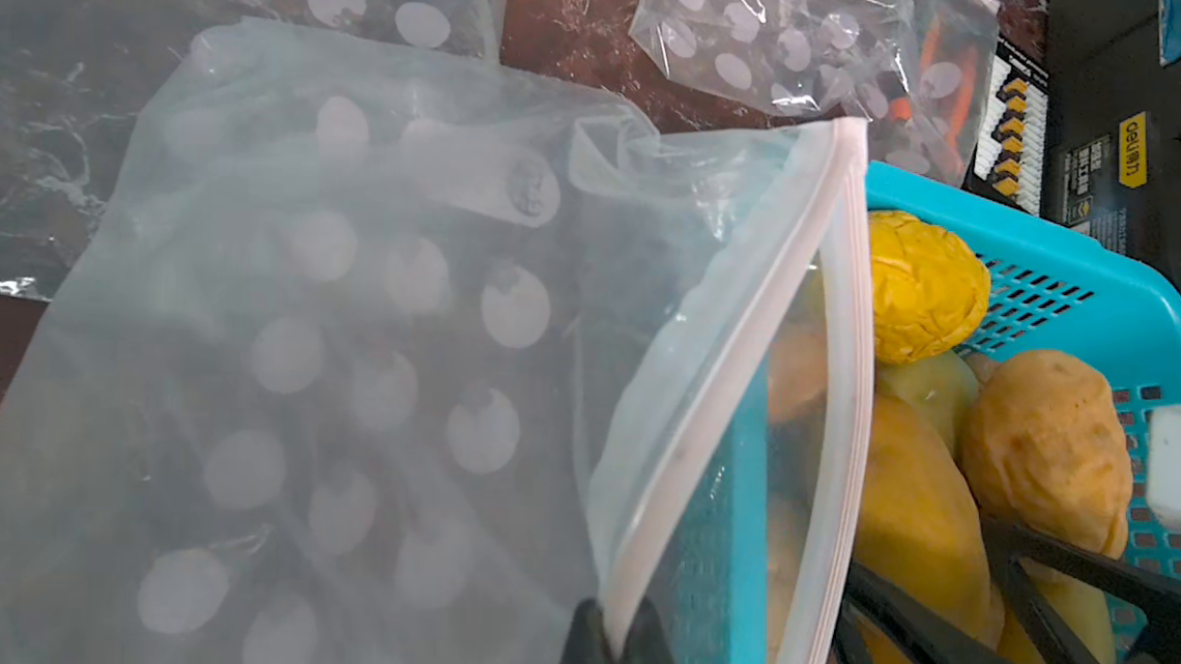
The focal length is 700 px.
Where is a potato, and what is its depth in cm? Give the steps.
Location: (1046, 464)
Opposite edges: (1033, 527), (1083, 363)
Size in the image = √((1083 - 1033)² + (527 - 363)²) = 171 px
Actual size ≈ 6.8 cm
Distance from the camera = focal length × actual size / size in the image = 700 × 6.8 / 171 = 27.8 cm
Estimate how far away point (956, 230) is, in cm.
30.4
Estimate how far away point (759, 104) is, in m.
0.400
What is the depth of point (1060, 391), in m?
0.287
